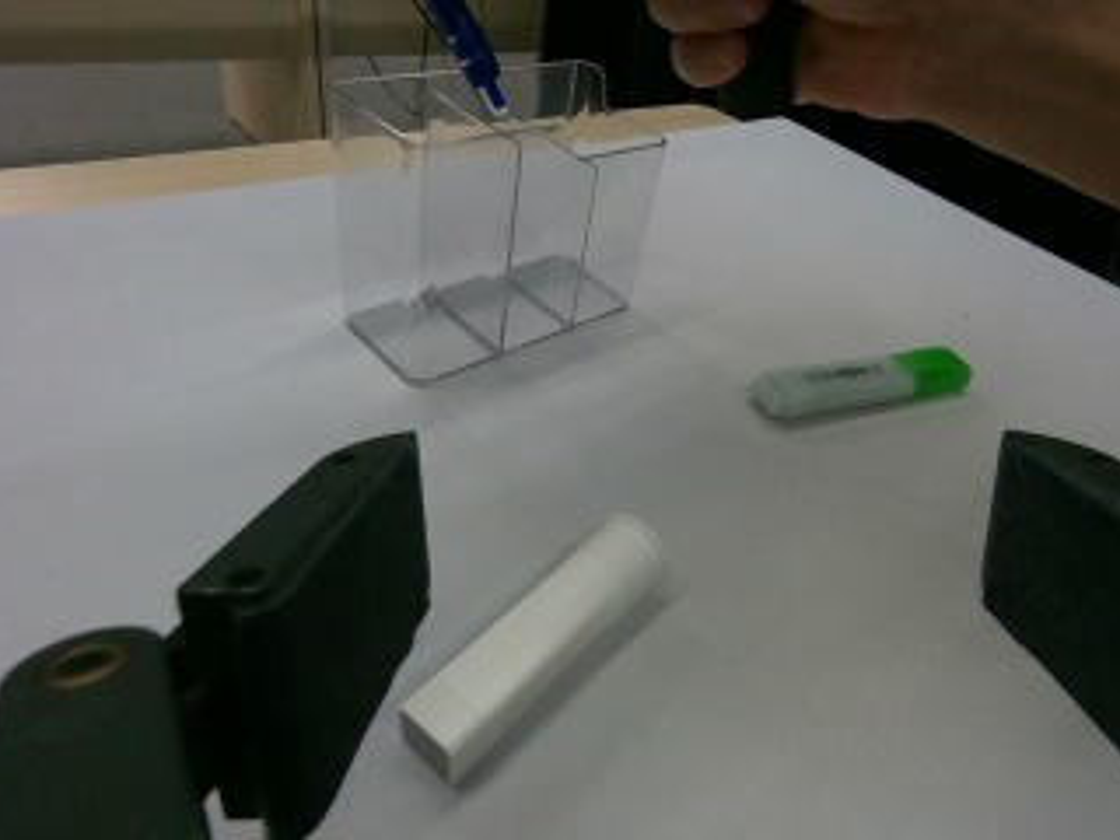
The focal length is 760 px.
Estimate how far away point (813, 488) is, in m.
0.307
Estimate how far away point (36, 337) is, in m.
0.288
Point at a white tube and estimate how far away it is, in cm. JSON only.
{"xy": [544, 638], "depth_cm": 20.7}
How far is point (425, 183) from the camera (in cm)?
25.2
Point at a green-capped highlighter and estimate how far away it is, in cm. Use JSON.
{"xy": [859, 383], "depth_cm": 34.9}
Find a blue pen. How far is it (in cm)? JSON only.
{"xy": [470, 54], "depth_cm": 24.8}
